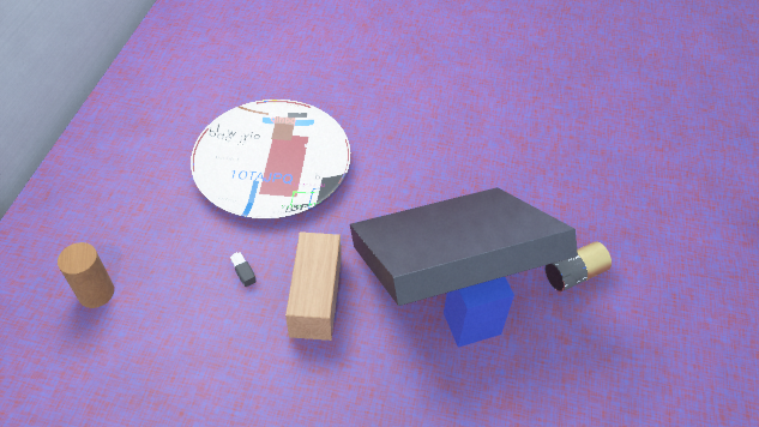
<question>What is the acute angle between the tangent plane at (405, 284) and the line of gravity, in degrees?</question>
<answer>37</answer>
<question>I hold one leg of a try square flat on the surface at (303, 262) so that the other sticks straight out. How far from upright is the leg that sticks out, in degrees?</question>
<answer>0</answer>
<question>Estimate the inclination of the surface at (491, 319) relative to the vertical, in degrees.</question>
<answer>0</answer>
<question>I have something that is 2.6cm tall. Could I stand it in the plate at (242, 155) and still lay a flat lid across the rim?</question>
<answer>No.</answer>
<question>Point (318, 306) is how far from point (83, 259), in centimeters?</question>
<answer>22.9</answer>
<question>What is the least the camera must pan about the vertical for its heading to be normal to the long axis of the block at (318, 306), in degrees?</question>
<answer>86</answer>
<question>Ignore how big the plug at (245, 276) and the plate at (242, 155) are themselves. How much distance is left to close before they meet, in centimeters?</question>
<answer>4.2</answer>
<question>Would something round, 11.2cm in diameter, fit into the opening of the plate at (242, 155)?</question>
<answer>Yes.</answer>
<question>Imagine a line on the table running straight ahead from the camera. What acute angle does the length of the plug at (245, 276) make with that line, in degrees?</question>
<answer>33</answer>
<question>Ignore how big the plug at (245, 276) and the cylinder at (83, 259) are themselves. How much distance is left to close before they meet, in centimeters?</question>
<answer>12.1</answer>
